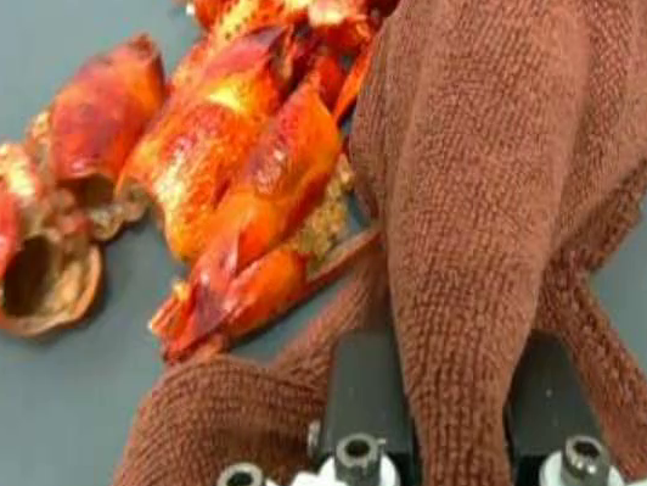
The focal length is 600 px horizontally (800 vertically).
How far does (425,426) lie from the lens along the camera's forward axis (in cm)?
8.8

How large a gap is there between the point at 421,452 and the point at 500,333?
0.063 ft

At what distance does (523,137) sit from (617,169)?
0.035 metres

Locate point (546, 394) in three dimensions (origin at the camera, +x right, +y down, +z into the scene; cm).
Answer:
(3.7, 1.9, 9.5)

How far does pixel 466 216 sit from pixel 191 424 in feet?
0.183

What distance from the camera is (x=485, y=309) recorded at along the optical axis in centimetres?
9.2

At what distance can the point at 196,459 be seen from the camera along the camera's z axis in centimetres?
10.6

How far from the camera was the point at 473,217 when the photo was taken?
0.320 feet

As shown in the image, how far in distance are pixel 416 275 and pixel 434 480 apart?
0.026 m

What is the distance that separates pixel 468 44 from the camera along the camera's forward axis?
0.108m

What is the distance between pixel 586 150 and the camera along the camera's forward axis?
11.6 cm

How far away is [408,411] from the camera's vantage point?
0.092 meters

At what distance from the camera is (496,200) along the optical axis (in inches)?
3.86

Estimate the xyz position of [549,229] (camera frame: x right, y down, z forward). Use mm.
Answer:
(40, -2, 102)

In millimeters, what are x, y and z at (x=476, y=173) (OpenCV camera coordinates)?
(26, -9, 100)

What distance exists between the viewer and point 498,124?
0.335 ft

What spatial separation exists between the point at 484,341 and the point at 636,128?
0.202ft
